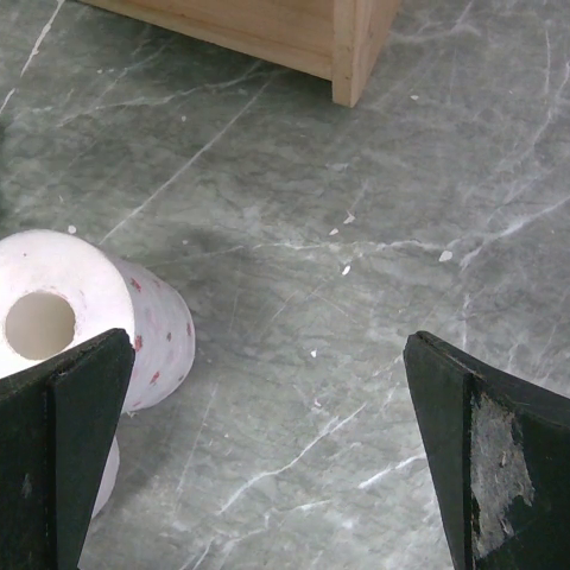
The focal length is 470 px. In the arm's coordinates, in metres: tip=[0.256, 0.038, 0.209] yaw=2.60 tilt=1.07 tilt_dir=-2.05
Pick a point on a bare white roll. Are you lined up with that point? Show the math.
Bare white roll: at (43, 291)
Going straight down, the gripper lands at: (310, 354)
Gap right in the picture ≈ -0.140 m
Gap up in the picture ≈ 0.030 m
Picture right, in the arm's axes = (cos(yaw), sin(yaw)) = (cos(2.60), sin(2.60)) = (-0.857, 0.516)
Picture up, in the arm's axes = (-sin(yaw), cos(yaw)) = (-0.516, -0.857)
Move = gap right × picture right + gap up × picture up = -0.140 × (-0.857, 0.516) + 0.030 × (-0.516, -0.857) = (0.105, -0.098) m
Target = tip + move = (0.256, 0.038) + (0.105, -0.098) = (0.361, -0.060) m
Length of the move = √(0.105² + (-0.098)²) = 0.144 m
Lined up (within 0.02 m)? 0.144 ≥ 0.02, so no
